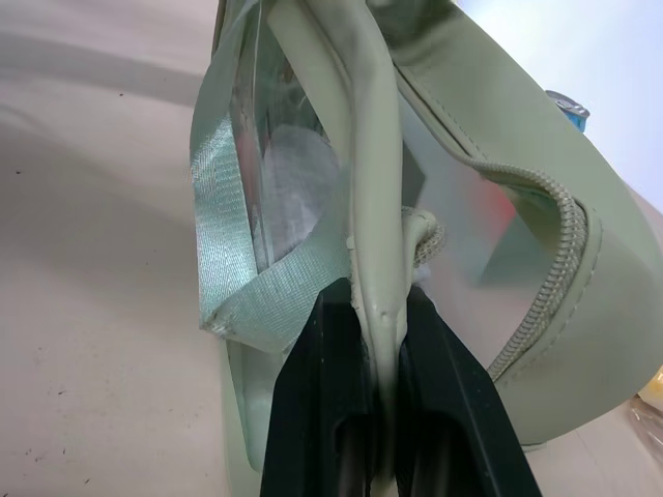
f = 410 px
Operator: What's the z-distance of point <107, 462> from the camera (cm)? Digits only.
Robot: 14.6
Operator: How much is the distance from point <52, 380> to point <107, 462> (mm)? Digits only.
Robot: 41
